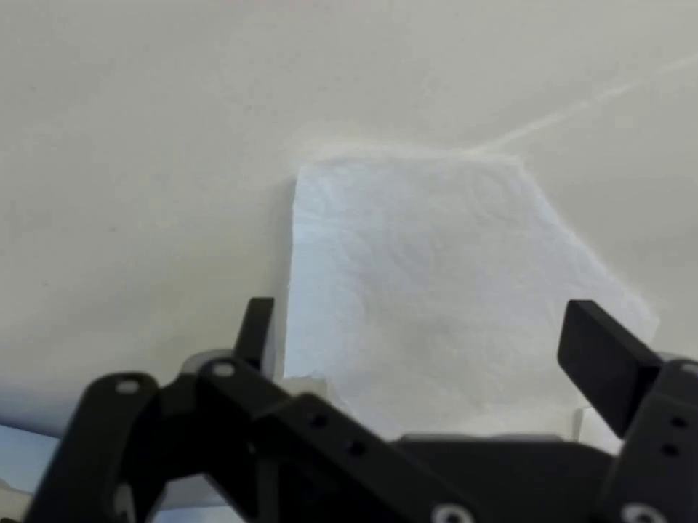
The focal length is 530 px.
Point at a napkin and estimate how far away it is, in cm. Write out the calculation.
Pixel: (429, 248)
Edge pixels: (287, 296), (639, 296)
Size in the image = 639 - 287 = 352 px
Physical size ≈ 16.1 cm
Distance = focal length × physical size / size in the image = 530 × 16.1 / 352 = 24.2 cm
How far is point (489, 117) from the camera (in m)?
0.20
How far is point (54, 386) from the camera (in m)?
0.25
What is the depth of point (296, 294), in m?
0.23
